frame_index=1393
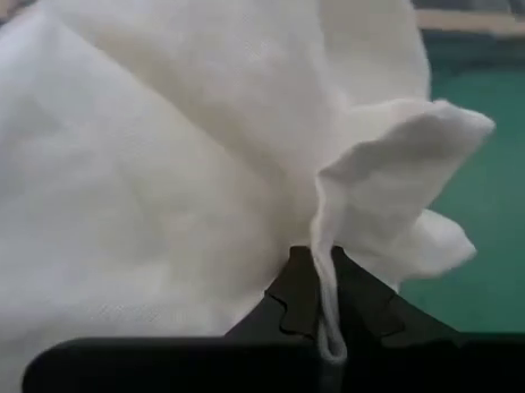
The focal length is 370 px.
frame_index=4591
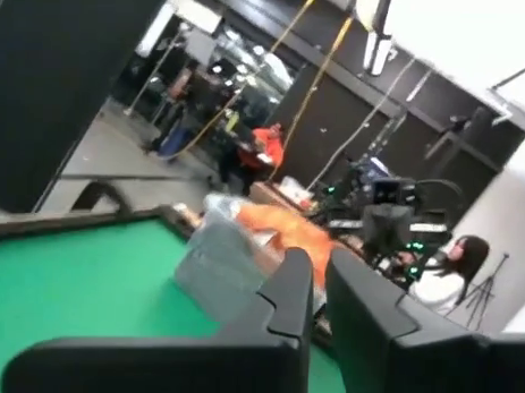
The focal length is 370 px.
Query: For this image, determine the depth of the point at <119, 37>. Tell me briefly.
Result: Looks like 169.0cm.
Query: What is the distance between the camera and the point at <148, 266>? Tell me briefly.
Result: The camera is 59.4cm from the point at <148, 266>.
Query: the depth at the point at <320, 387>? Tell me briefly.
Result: I'd say 58.4cm.
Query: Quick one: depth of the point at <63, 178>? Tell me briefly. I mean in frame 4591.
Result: 272.4cm from the camera.
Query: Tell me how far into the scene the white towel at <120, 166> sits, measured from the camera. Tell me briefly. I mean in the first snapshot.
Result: I'd estimate 14.7cm.
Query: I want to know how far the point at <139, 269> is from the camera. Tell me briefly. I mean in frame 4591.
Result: Looks like 57.0cm.
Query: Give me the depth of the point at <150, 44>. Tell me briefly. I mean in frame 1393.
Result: Around 15.8cm.
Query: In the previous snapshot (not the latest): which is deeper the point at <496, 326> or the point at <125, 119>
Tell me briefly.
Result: I think the point at <496, 326>.
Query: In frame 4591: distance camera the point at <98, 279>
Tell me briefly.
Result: Around 49.2cm.
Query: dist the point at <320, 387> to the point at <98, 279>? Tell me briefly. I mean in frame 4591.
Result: It's about 38.0cm.
